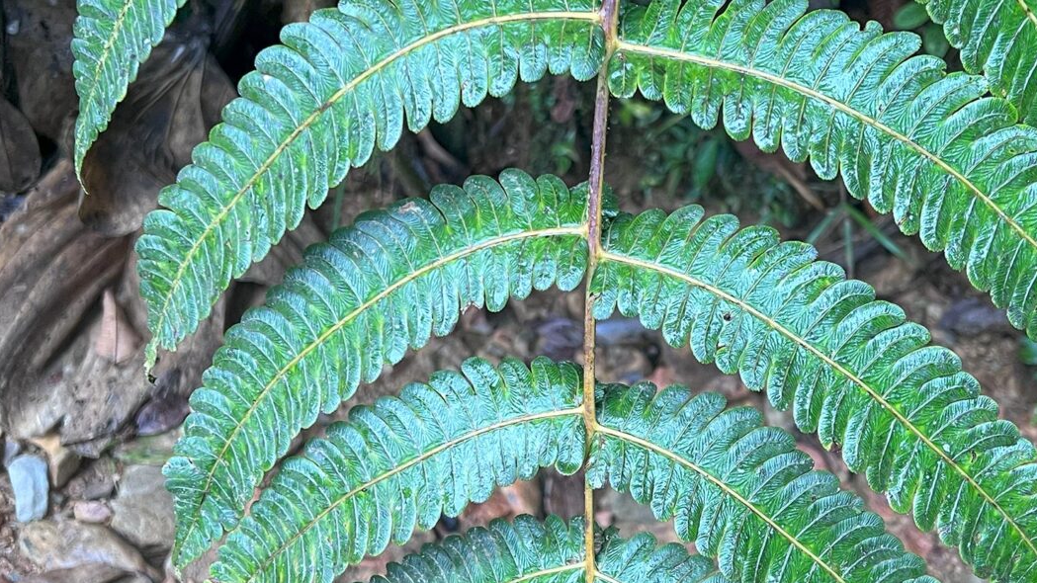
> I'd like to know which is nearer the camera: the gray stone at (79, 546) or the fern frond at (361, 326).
the fern frond
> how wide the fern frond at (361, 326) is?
about 0.039 meters
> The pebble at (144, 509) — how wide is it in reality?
about 0.026 meters
